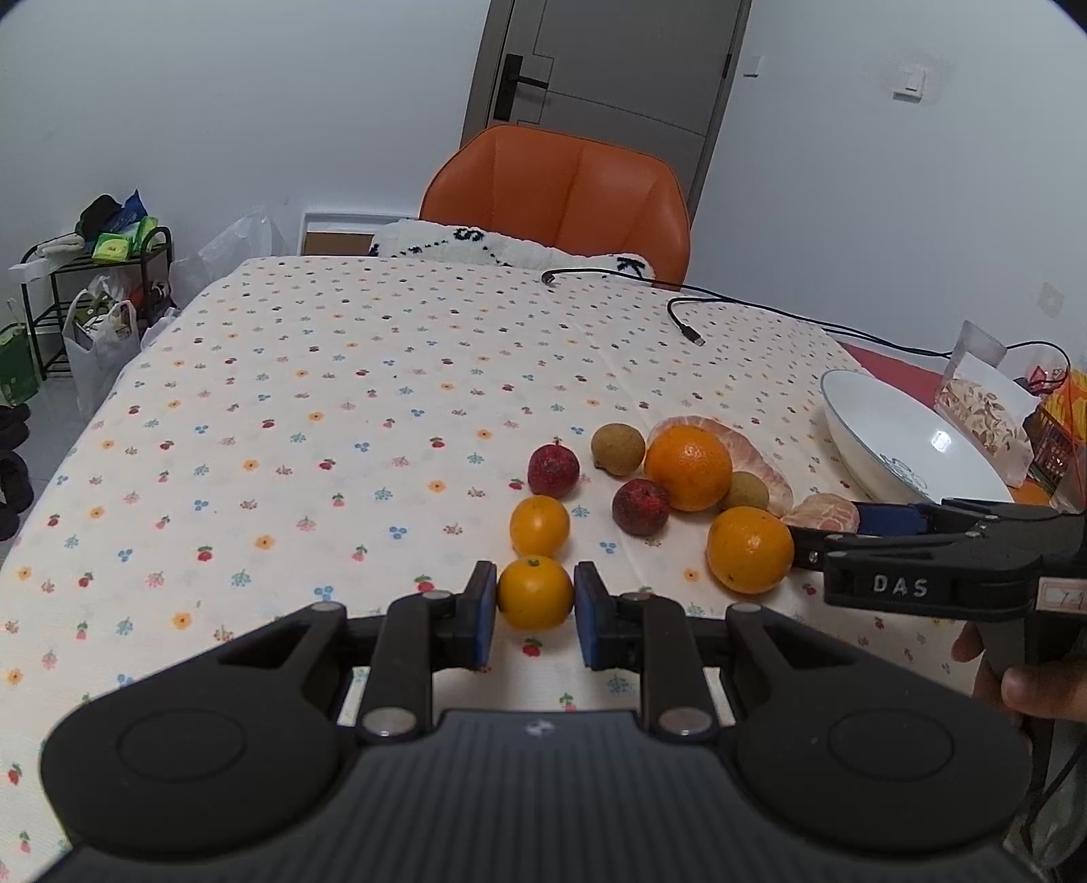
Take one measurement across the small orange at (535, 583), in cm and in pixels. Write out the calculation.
Physical size: about 2.4 cm
Endpoints: (535, 555), (535, 632)
Size in pixels = 632 - 555 = 77 px
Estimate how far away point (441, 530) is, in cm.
20.4
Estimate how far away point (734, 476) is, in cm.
24.4
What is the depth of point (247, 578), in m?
0.162
